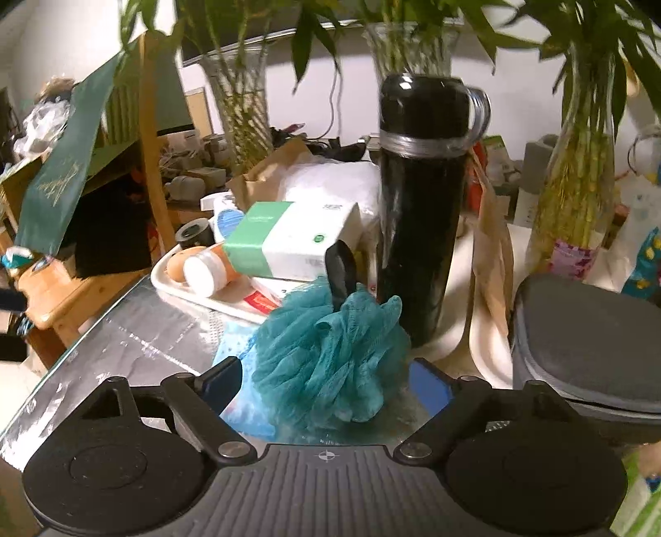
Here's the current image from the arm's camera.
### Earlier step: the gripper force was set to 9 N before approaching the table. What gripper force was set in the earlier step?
9 N

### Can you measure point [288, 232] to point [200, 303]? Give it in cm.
15.8

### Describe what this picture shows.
A black two-jawed gripper faces a cluttered table with a bath puff, a green and white box, a black flask, a zip case and glass vases of leafy stalks.

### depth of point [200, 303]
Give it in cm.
37.1

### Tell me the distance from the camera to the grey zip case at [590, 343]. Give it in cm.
17.1

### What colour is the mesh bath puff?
Teal

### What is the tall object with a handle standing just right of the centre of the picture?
It is a shiny black flask or jug with a silver band and a handle.

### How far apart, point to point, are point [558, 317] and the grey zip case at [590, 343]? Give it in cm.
3.8

